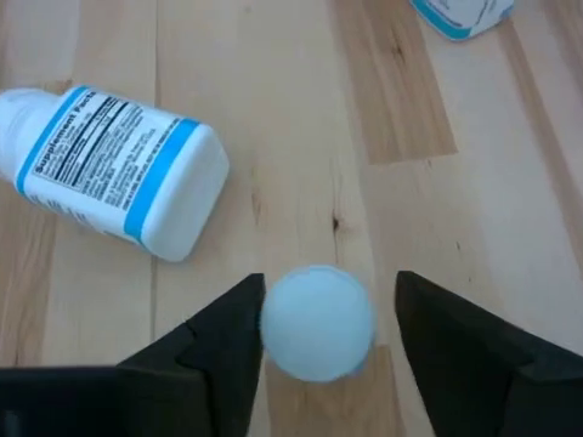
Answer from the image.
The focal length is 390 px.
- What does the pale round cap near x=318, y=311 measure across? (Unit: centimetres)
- Just about 2.5 cm.
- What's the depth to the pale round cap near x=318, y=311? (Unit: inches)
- I'd estimate 3.5 in.
